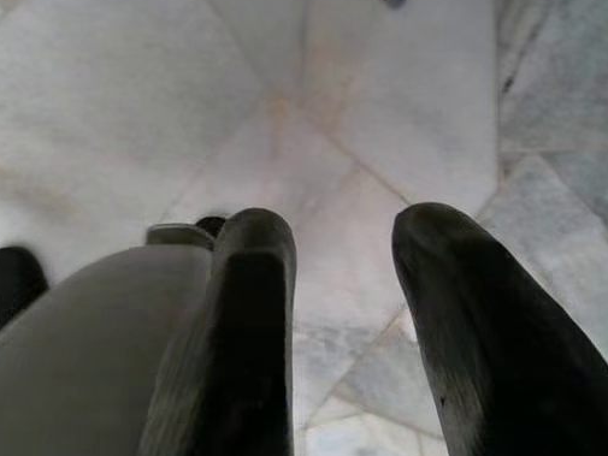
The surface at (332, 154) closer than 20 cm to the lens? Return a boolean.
false

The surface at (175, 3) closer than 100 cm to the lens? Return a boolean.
true

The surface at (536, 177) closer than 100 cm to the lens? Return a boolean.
true

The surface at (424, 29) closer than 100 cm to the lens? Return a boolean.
true

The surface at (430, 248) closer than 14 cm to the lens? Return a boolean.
true

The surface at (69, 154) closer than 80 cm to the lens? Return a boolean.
true

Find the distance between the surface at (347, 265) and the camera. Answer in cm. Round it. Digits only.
62

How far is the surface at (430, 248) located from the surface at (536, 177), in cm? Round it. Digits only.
62

